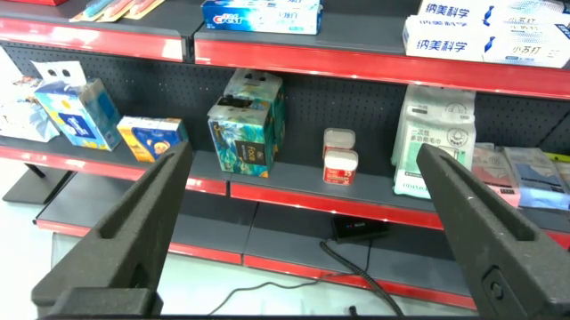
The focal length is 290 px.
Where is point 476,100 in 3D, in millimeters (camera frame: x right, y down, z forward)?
(508, -173, 762)

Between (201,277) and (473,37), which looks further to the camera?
(201,277)

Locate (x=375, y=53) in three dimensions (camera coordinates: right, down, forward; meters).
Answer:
(0.139, -0.171, 0.442)

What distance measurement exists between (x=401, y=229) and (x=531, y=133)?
47.7 cm

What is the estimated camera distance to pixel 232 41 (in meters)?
0.468

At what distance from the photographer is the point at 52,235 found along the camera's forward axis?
106.2cm

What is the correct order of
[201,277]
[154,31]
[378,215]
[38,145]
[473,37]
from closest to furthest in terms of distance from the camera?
[473,37]
[154,31]
[378,215]
[38,145]
[201,277]

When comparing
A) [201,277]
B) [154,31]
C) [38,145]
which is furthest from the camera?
[201,277]

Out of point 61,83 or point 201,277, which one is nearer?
point 61,83

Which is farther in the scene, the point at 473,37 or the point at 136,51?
the point at 136,51

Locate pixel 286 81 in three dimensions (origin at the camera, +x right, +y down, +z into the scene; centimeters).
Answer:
(0.5, -23.6, 81.6)

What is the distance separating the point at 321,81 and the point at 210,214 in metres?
0.595

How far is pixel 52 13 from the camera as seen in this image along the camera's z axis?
0.521 m

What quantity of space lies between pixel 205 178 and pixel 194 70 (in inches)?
12.58

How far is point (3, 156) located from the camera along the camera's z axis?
0.809m

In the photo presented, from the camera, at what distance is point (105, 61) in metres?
0.841

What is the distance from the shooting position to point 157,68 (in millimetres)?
843

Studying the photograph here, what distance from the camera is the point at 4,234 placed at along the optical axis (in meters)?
1.073

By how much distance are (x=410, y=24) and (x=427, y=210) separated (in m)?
0.439

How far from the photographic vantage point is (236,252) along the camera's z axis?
942mm

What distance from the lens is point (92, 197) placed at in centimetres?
105.6

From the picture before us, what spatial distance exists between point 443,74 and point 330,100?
0.410 metres

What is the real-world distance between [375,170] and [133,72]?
765 mm
